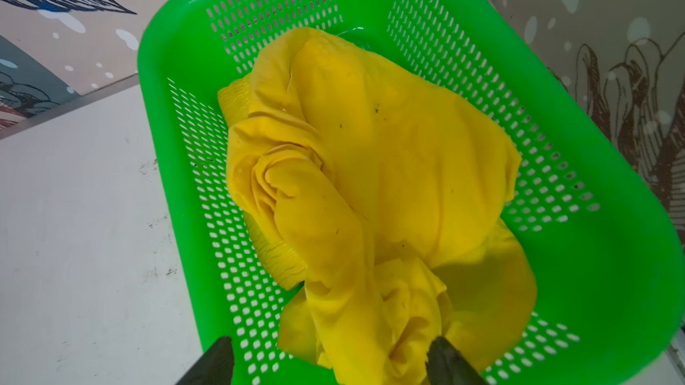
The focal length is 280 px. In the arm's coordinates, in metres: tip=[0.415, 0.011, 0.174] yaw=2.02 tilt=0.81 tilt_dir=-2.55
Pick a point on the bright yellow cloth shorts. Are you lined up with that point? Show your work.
Bright yellow cloth shorts: at (387, 190)
Going straight down, the gripper lands at: (344, 330)
Gap right in the picture ≈ 0.033 m
Gap up in the picture ≈ 0.094 m
Picture right, in the arm's axes = (cos(yaw), sin(yaw)) = (cos(2.02), sin(2.02)) = (-0.434, 0.901)
Picture up, in the arm's axes = (-sin(yaw), cos(yaw)) = (-0.901, -0.434)
Move = gap right · picture right + gap up · picture up = 0.033 · (-0.434, 0.901) + 0.094 · (-0.901, -0.434) = (-0.099, -0.011) m
Target = tip + move = (0.415, 0.011) + (-0.099, -0.011) = (0.316, 0.000) m
Distance to move = √((-0.099)² + (-0.011)²) = 0.100 m
Lined up (within 0.02 m)? 0.100 ≥ 0.02, so no
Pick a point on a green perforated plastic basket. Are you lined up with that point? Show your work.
Green perforated plastic basket: at (620, 249)
Going straight down, the gripper lands at: (344, 330)
Gap right in the picture ≈ 0.156 m
Gap up in the picture ≈ 0.037 m
Picture right, in the arm's axes = (cos(yaw), sin(yaw)) = (cos(2.02), sin(2.02)) = (-0.434, 0.901)
Picture up, in the arm's axes = (-sin(yaw), cos(yaw)) = (-0.901, -0.434)
Move = gap right · picture right + gap up · picture up = 0.156 · (-0.434, 0.901) + 0.037 · (-0.901, -0.434) = (-0.101, 0.124) m
Target = tip + move = (0.415, 0.011) + (-0.101, 0.124) = (0.314, 0.135) m
Distance to move = √((-0.101)² + 0.124²) = 0.160 m
Lined up (within 0.02 m)? 0.160 ≥ 0.02, so no
